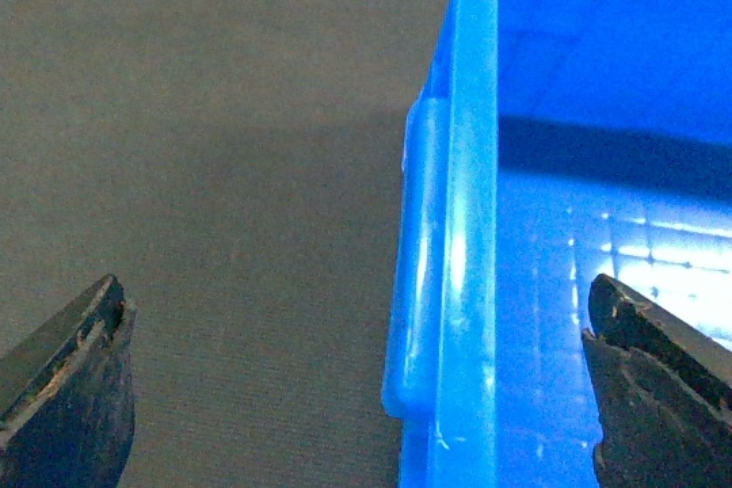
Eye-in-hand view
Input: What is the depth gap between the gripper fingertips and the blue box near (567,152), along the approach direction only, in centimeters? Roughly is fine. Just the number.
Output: 23
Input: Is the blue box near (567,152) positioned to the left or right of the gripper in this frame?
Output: right
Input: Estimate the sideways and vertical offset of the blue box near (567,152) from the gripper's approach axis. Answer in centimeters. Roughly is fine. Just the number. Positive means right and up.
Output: [15, -9]
